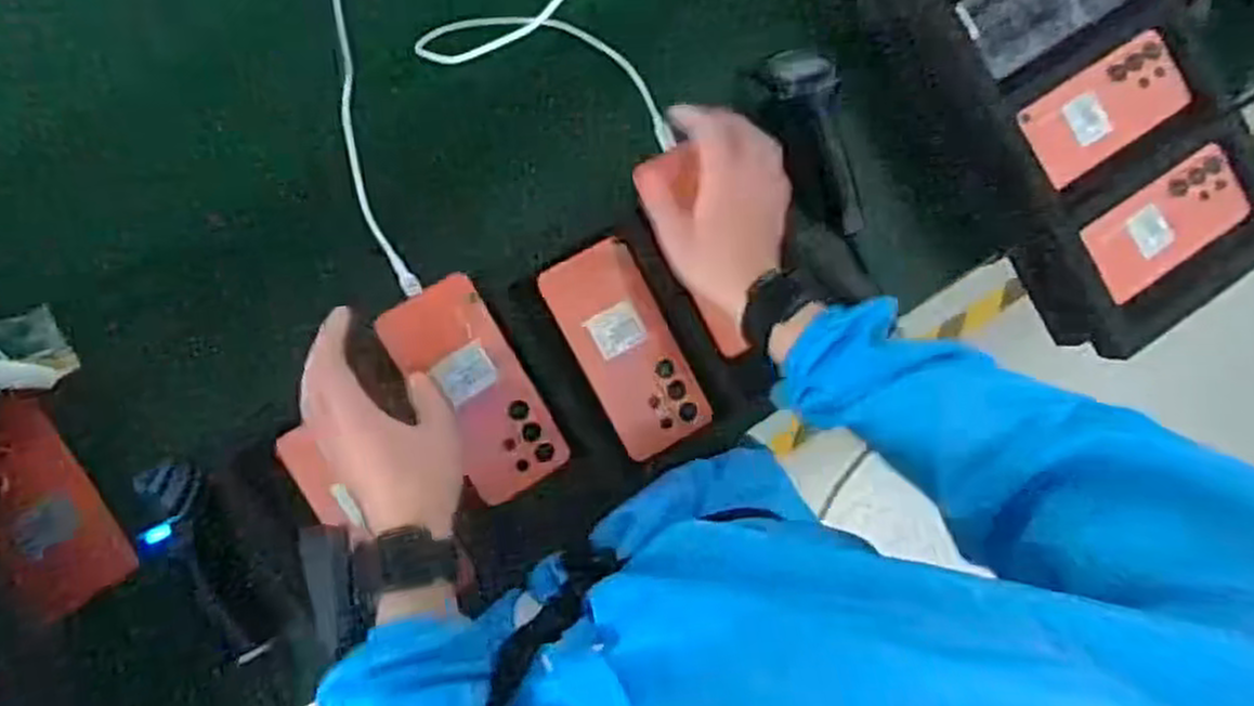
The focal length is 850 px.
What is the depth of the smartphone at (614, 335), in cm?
68.1
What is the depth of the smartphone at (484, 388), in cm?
66.1
